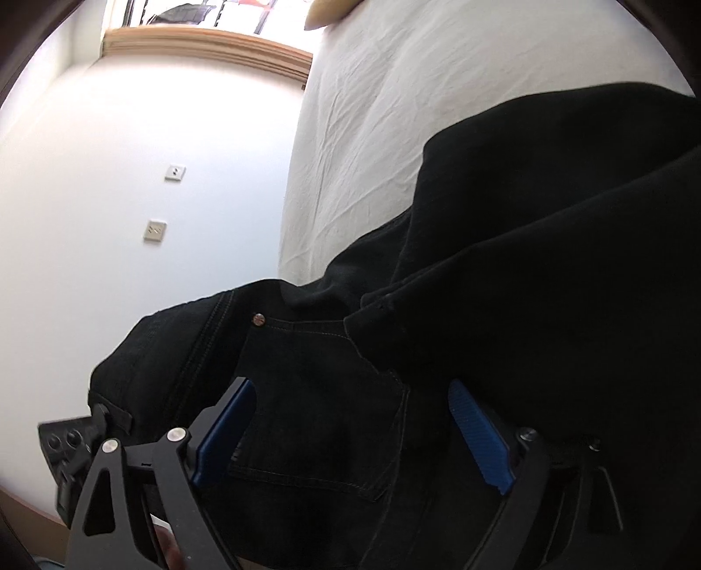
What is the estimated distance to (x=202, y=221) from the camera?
1.013 meters

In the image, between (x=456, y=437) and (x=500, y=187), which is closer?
(x=500, y=187)

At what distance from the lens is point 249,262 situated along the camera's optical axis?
3.551 ft

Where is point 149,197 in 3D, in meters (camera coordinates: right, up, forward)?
(-0.902, 0.467, 0.896)

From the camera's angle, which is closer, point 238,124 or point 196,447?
point 196,447

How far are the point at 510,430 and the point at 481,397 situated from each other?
2.3cm

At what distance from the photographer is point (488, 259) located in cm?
7.6

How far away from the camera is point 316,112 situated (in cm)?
37.0

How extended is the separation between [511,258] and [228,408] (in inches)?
4.19

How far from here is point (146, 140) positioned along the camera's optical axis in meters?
0.910

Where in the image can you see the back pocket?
(324, 394)

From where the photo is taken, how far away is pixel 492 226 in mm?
84

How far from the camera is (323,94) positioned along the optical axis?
0.358 metres

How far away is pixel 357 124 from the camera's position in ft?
0.767

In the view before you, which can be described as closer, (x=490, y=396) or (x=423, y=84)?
(x=490, y=396)

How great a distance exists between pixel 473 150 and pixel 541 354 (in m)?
0.077

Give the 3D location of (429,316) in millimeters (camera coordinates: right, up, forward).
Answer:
(27, -5, 90)
